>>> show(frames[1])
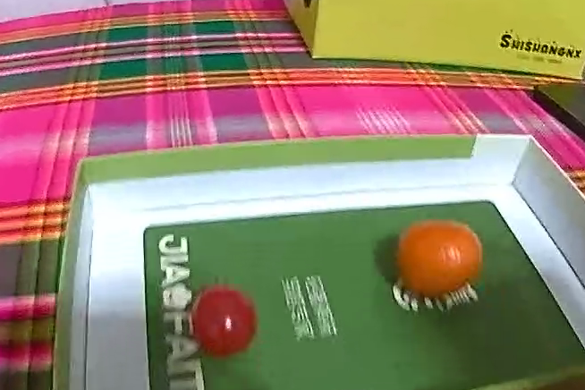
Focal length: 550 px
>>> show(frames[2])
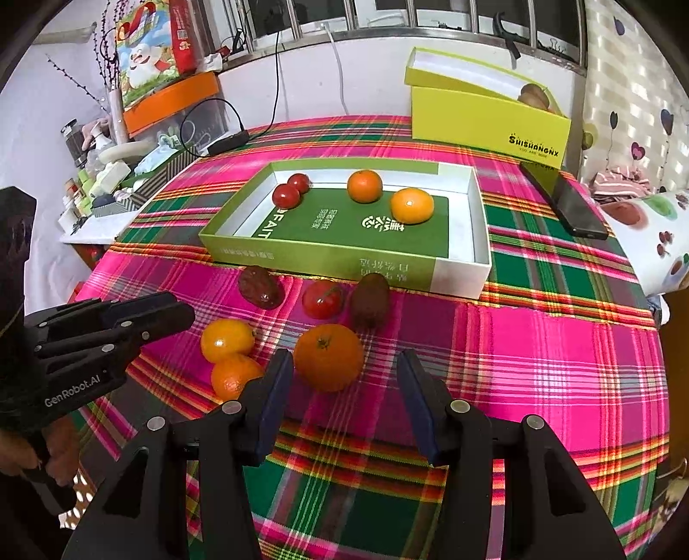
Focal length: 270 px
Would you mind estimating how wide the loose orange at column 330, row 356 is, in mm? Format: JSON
{"answer_mm": 39}

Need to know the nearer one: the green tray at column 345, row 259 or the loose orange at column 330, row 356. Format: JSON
{"answer": "loose orange"}

